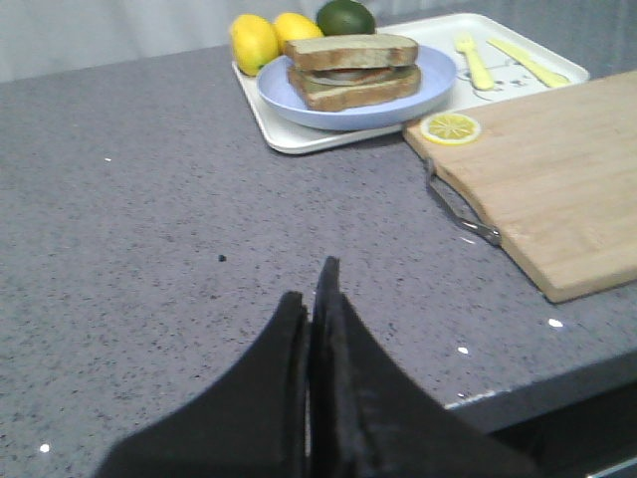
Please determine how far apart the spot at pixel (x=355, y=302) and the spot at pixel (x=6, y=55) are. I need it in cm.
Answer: Approx. 63.6 cm
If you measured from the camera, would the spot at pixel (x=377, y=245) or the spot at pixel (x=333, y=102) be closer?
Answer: The spot at pixel (x=377, y=245)
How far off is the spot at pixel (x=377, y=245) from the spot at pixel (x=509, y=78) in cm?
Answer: Approx. 33.4 cm
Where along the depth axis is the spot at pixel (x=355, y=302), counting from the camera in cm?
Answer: Approx. 34.6 cm
